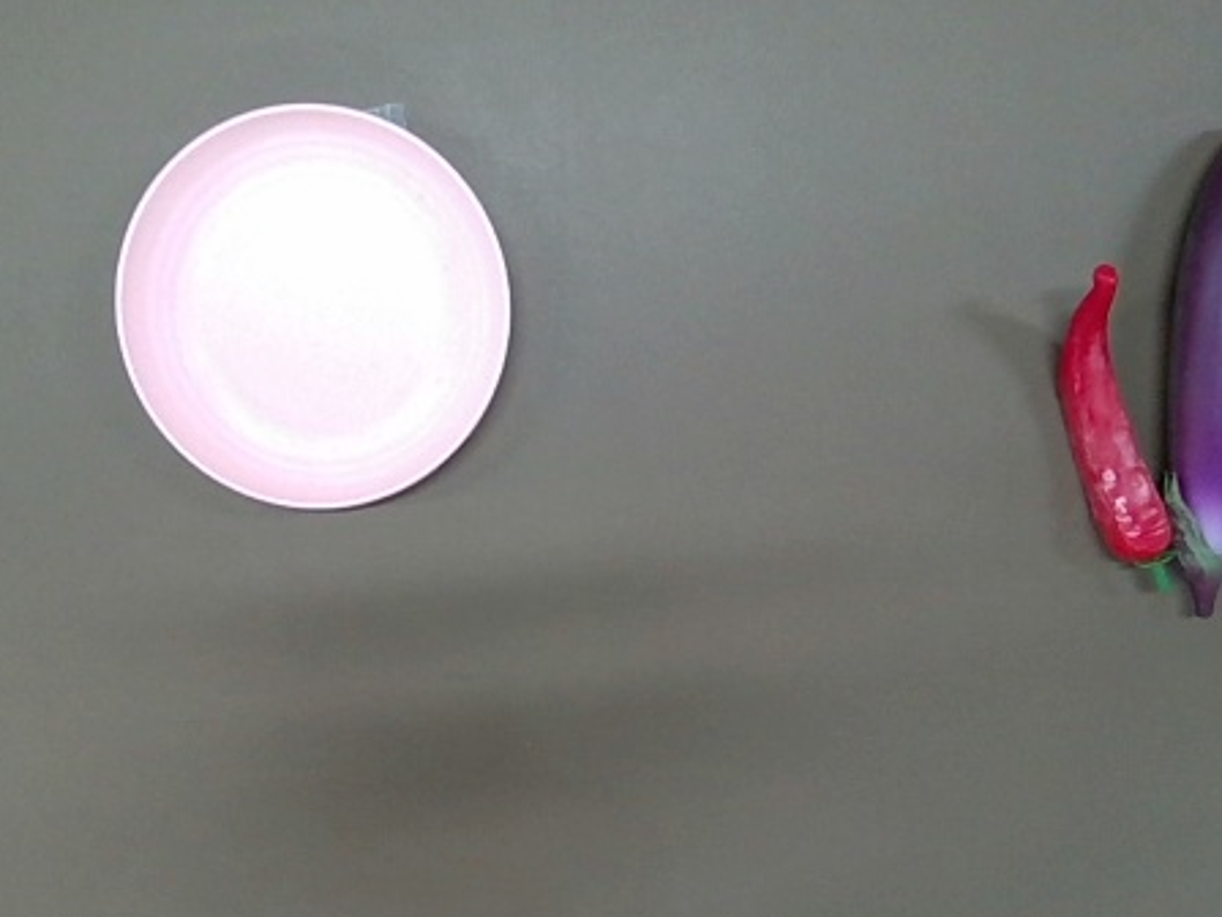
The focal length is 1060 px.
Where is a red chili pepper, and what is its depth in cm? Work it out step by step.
Location: (1108, 421)
Endpoints: (1081, 300), (1137, 562)
Apparent span = √((1137 - 1081)² + (562 - 300)²) = 268 px
Real span ≈ 14.0 cm
Distance = focal length × real span / apparent span = 1060 × 14.0 / 268 = 55.4 cm
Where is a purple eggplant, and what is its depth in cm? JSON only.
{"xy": [1220, 350], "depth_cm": 51.5}
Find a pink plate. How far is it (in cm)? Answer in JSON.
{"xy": [315, 304], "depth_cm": 54.2}
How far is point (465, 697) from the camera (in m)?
0.588
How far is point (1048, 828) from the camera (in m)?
0.597
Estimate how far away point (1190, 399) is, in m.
0.528
